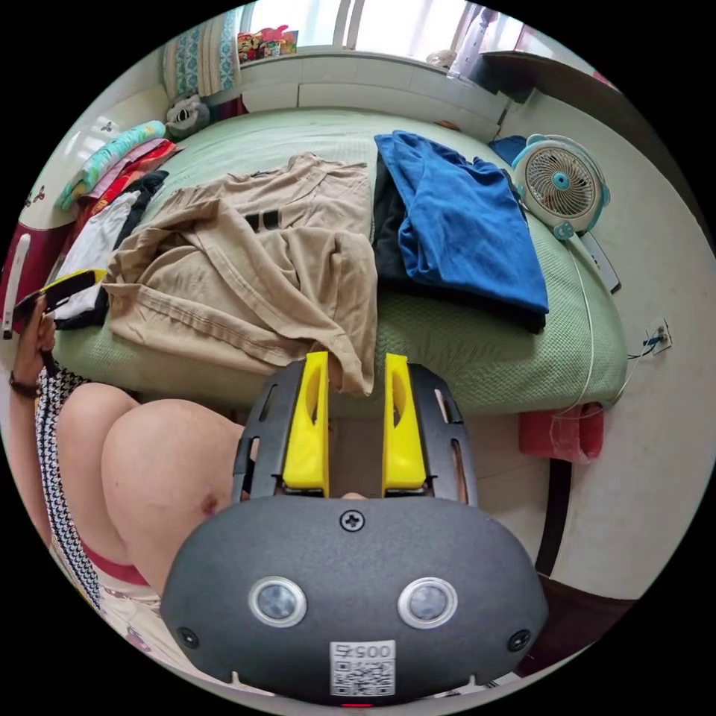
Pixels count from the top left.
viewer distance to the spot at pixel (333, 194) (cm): 28.2
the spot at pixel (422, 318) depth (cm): 22.5
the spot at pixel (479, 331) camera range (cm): 23.4
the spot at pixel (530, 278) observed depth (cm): 20.8
